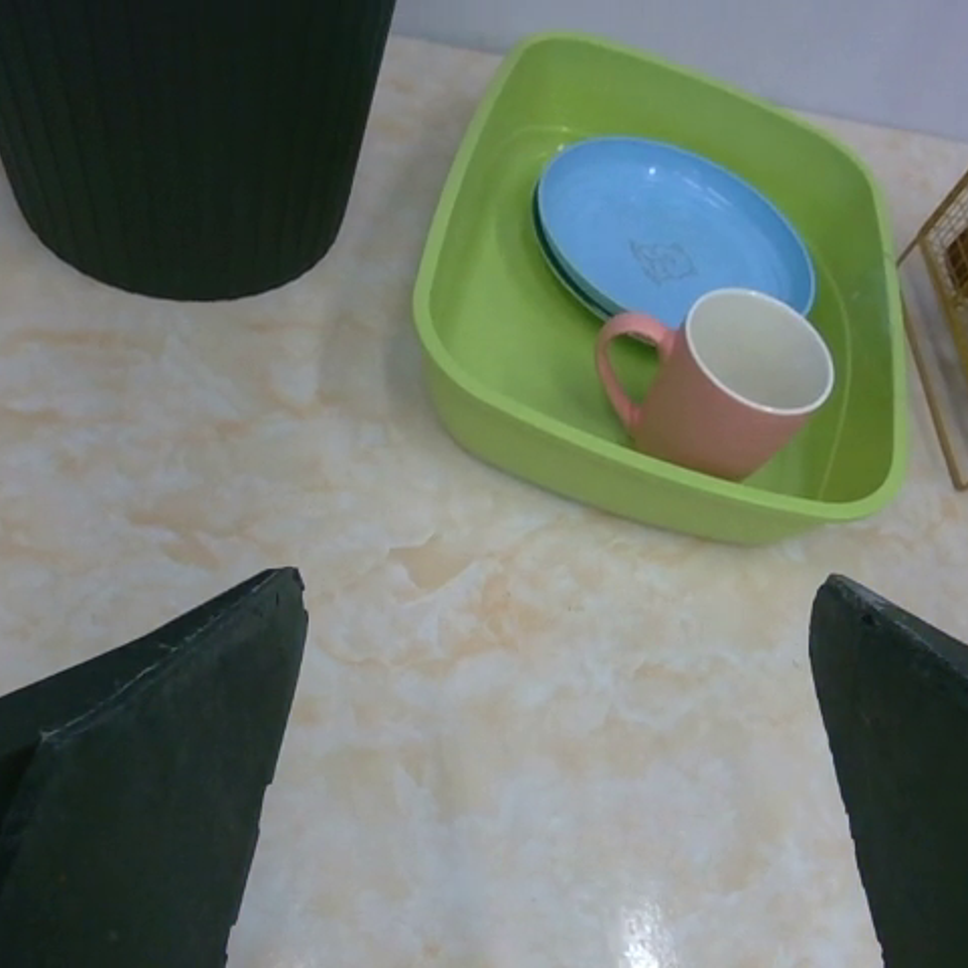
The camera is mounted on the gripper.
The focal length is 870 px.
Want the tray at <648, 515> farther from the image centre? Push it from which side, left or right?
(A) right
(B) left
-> B
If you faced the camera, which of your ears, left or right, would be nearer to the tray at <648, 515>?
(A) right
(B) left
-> B
